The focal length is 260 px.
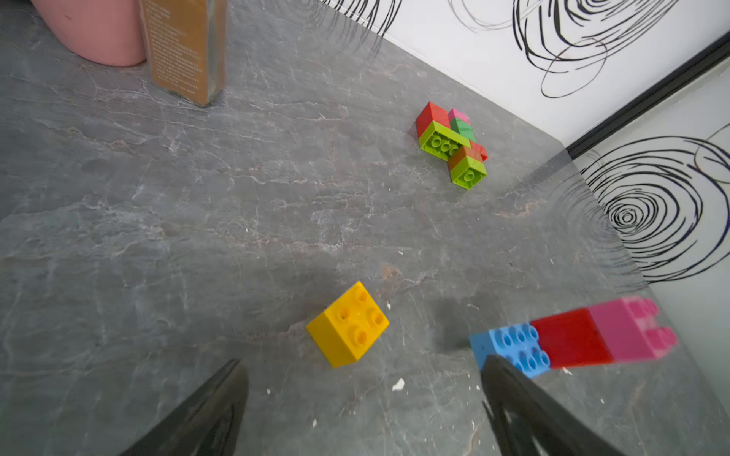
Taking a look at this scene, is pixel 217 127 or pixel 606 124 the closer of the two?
pixel 217 127

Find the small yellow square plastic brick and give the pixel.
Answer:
[347,323]

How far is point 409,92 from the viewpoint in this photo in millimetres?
413

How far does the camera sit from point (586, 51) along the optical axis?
52.3cm

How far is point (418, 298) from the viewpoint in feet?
0.760

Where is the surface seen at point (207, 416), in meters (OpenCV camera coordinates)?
(-0.044, 0.050, 0.073)

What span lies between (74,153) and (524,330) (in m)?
0.321

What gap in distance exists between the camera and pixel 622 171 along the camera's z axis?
0.635m

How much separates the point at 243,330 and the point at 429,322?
15.0cm

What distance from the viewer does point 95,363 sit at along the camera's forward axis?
12.3cm

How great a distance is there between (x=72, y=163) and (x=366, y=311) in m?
0.198

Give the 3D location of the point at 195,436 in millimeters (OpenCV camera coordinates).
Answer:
(-45, 52, 68)

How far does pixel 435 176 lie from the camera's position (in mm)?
338

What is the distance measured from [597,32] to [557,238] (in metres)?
0.400

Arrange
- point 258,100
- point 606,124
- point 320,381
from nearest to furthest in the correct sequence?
point 320,381
point 258,100
point 606,124

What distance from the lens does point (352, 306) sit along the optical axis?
0.155 metres

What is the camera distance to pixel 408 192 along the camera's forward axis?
0.972ft

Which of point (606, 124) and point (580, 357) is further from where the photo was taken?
point (606, 124)
